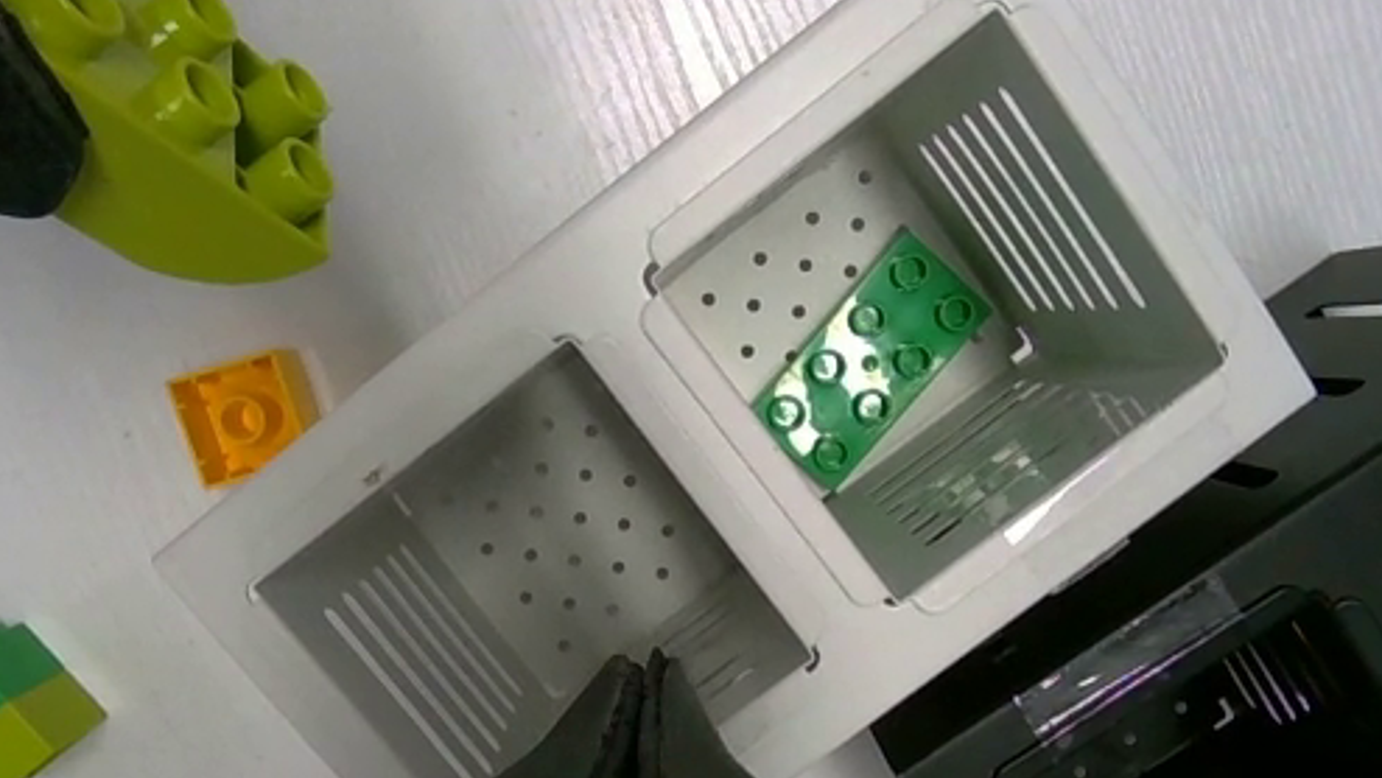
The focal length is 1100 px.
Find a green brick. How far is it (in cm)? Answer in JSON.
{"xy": [910, 314], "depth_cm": 28.5}
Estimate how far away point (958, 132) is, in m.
0.237
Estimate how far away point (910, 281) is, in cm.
28.3
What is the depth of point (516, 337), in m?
0.192
